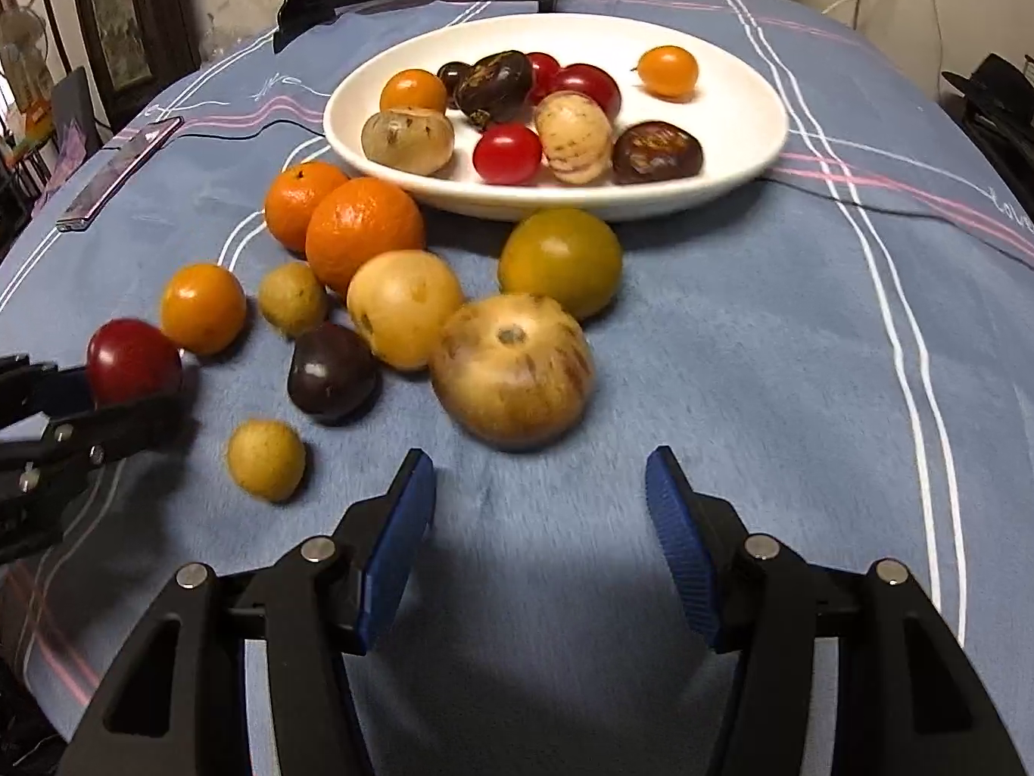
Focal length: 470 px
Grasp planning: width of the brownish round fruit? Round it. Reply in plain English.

Best guess: 2 inches.

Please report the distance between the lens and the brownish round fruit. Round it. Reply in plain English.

Its depth is about 5 inches.

